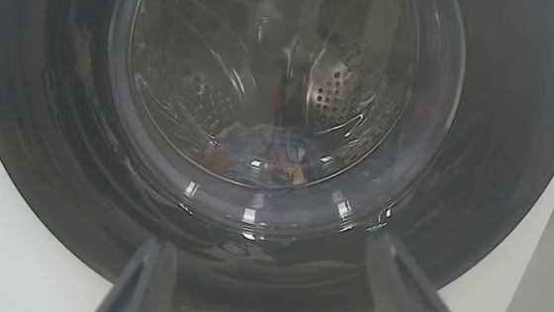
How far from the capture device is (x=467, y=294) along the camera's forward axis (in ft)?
1.677

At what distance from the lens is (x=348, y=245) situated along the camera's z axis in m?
0.438

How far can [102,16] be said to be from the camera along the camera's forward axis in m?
0.367

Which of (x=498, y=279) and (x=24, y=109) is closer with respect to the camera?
(x=24, y=109)

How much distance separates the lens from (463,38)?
368 millimetres

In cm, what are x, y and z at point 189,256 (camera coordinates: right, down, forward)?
(-7.6, 8.8, 42.4)

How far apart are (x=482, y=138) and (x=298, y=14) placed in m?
0.180

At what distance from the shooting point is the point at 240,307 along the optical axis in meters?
0.437

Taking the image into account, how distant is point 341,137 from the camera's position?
44.1cm

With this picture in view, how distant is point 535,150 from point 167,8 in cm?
31.3

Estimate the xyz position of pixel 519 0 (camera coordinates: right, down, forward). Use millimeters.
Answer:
(175, -112, 344)

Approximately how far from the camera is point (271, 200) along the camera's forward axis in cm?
45.4

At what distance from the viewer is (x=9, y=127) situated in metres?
0.362

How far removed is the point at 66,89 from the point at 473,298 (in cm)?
44.9

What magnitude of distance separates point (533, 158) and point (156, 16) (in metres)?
0.323

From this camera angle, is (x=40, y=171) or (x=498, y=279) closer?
(x=40, y=171)

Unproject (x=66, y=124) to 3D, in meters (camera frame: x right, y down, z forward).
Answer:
(-0.165, -0.024, 0.383)

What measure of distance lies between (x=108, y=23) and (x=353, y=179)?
0.816 ft

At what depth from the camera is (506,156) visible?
0.390 m

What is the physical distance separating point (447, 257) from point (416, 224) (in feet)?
0.126
